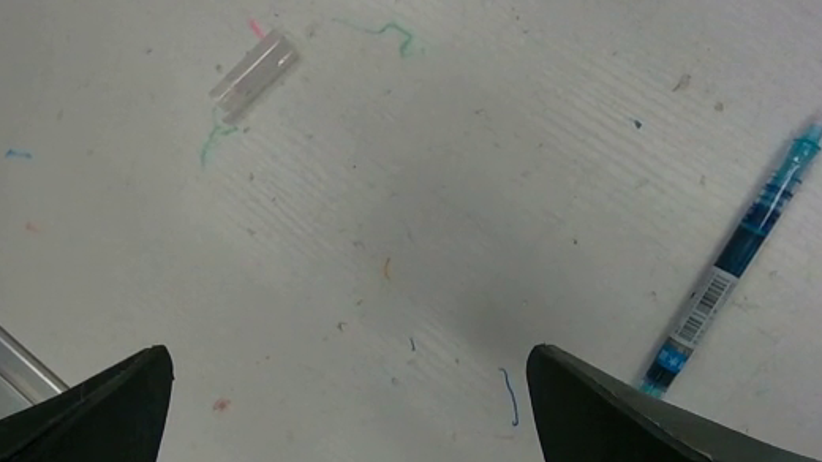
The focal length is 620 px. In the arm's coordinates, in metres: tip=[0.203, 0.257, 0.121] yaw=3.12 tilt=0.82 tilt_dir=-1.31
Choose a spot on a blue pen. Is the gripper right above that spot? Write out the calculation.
Blue pen: at (731, 265)
Spot straight below the gripper: (429, 268)
Error right in the picture ≈ 0.108 m
Error up in the picture ≈ 0.005 m
Picture right, in the arm's axes = (cos(yaw), sin(yaw)) = (cos(3.12), sin(3.12)) = (-1.000, 0.022)
Picture up, in the arm's axes = (-sin(yaw), cos(yaw)) = (-0.022, -1.000)
Move = error right × picture right + error up × picture up = 0.108 × (-1.000, 0.022) + 0.005 × (-0.022, -1.000) = (-0.108, -0.003) m
Target = tip + move = (0.203, 0.257) + (-0.108, -0.003) = (0.095, 0.254) m
Distance to move = √((-0.108)² + (-0.003)²) = 0.108 m
Lined up (within 0.02 m)? 0.108 ≥ 0.02, so no
